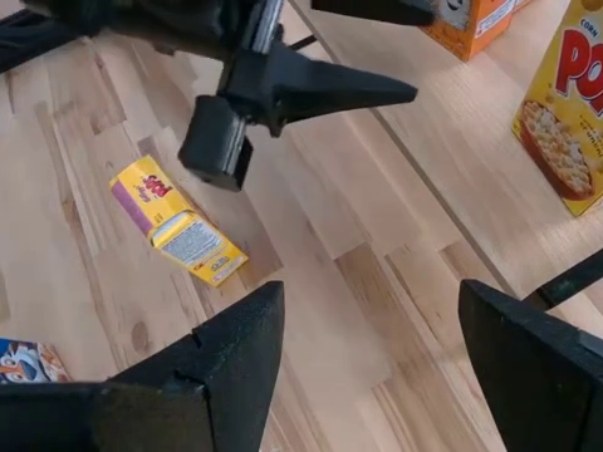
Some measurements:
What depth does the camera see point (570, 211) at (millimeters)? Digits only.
223

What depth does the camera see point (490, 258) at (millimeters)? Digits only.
224

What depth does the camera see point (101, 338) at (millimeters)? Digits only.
415

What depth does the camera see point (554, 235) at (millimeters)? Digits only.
220

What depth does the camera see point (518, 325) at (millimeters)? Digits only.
73

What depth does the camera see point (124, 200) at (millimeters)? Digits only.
317

